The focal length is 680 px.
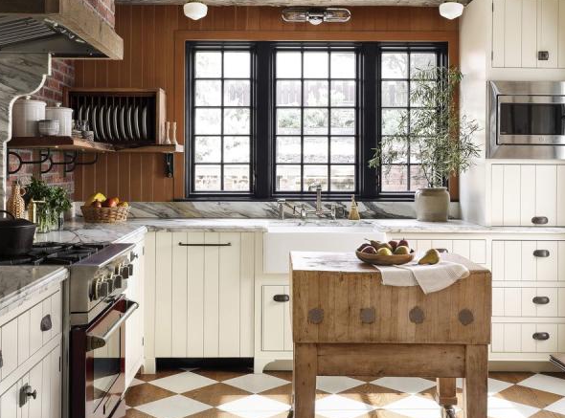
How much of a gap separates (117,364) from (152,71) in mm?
2769

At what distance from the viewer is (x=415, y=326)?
2.93 meters

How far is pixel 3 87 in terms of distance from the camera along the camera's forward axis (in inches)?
134

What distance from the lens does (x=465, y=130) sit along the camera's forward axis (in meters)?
5.15

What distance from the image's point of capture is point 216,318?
4.66 metres

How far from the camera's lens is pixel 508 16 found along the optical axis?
4729 millimetres

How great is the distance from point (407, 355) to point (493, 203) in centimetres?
219

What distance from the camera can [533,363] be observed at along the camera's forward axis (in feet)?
15.7

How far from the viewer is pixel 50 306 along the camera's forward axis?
249 cm

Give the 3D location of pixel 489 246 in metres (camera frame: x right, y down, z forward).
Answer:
(1.41, 0.25, 4.72)

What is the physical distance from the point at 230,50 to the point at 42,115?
1.81 m

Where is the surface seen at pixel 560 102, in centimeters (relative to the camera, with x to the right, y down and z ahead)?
(192, -74, 474)

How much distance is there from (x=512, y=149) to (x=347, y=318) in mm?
2444

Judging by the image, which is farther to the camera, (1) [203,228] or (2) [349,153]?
(2) [349,153]

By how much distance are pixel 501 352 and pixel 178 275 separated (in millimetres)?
2250

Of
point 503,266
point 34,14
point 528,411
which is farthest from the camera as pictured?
point 503,266

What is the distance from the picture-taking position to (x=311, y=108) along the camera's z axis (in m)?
5.45

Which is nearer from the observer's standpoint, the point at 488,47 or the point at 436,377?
the point at 436,377

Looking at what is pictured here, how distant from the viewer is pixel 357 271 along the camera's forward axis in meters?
2.92

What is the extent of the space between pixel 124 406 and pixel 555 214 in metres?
3.16

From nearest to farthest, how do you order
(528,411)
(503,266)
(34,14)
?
(34,14) < (528,411) < (503,266)

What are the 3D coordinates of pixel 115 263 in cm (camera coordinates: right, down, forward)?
(-76, 25, 311)

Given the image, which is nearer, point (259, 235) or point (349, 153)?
point (259, 235)
